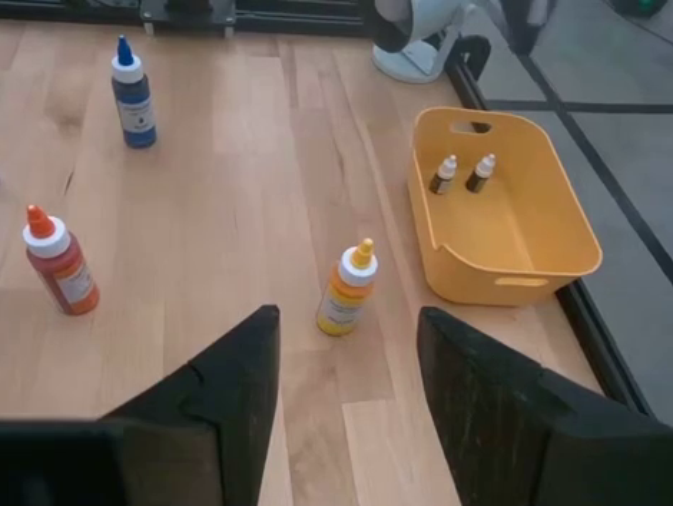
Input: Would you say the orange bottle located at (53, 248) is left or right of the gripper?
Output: left
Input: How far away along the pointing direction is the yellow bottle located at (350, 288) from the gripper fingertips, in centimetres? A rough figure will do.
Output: about 22 centimetres
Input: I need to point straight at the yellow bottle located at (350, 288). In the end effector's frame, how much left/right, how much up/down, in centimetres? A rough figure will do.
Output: 2 centimetres right / 9 centimetres down
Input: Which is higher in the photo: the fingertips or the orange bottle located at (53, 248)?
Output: the orange bottle located at (53, 248)
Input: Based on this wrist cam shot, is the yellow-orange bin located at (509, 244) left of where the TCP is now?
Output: no
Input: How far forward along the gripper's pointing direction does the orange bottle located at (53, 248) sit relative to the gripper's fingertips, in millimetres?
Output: about 204 millimetres
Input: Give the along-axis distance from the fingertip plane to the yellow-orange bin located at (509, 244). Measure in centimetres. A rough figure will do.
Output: about 37 centimetres
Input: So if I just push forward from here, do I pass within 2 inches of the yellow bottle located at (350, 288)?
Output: no
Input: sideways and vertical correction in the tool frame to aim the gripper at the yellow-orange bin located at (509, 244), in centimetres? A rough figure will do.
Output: 20 centimetres right / 11 centimetres down
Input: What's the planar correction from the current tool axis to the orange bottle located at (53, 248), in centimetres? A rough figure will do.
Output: 18 centimetres left / 5 centimetres down
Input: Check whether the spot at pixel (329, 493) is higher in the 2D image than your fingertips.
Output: no
